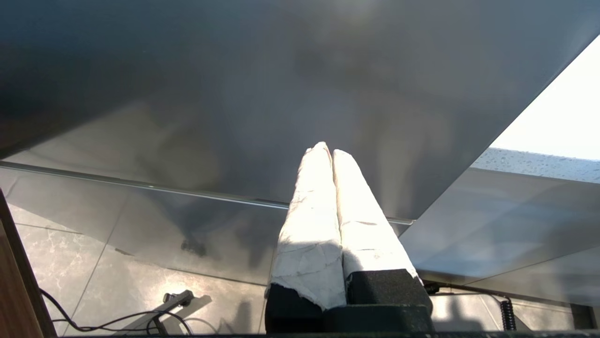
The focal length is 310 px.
Q1. Guess how far the point at [481, 62] is from the lens.
A1. 6.6 inches, roughly.

Q2. which of the point at [431, 80] and the point at [545, 26] does the camera see from farther away
A2. The point at [431, 80].

Q3. At what distance from the camera does the point at [170, 280] appear?
A3. Roughly 39.2 inches from the viewpoint.

